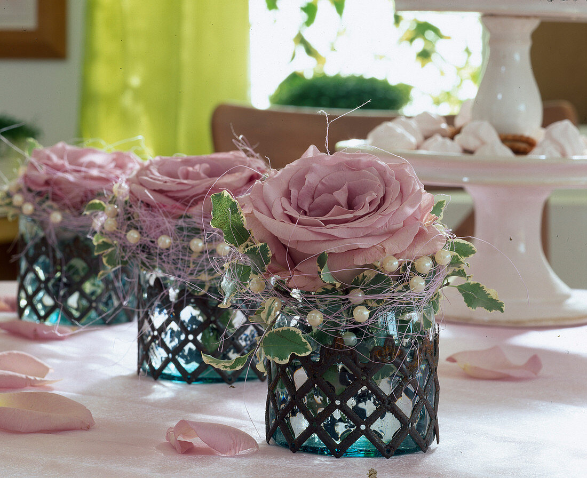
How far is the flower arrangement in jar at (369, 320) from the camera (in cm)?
81.2
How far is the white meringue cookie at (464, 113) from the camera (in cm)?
131.2
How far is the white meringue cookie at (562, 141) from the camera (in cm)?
112.0
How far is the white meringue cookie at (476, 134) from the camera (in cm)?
112.1
